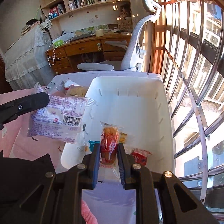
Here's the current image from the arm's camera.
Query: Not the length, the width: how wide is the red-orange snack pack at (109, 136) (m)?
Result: 0.02 meters
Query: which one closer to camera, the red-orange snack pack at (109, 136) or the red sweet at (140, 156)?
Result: The red-orange snack pack
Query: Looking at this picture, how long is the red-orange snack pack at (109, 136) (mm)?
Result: 47 millimeters
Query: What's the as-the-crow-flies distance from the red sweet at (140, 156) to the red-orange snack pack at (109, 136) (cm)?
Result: 16 centimeters
